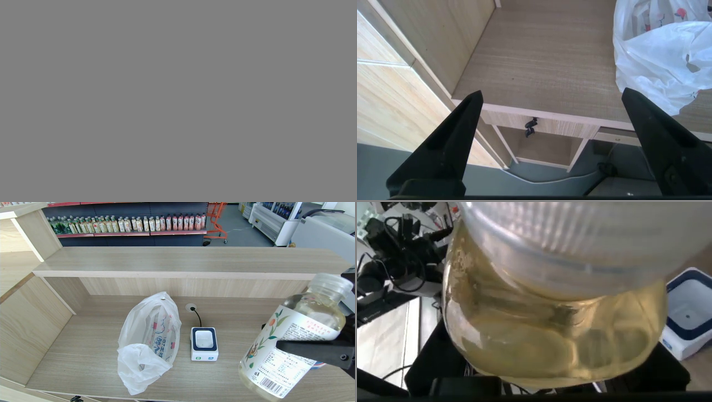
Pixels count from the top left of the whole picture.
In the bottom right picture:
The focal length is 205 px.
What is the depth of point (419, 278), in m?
0.55
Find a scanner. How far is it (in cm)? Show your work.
Pixel: (687, 311)
Opposite edges: (685, 268), (685, 357)
Size in pixels = 357 - 268 = 89 px
Physical size ≈ 14.0 cm
Depth = focal length * physical size / size in pixels = 205 * 14.0 / 89 = 32.2 cm
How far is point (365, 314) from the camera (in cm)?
58.7
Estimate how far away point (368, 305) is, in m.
0.58
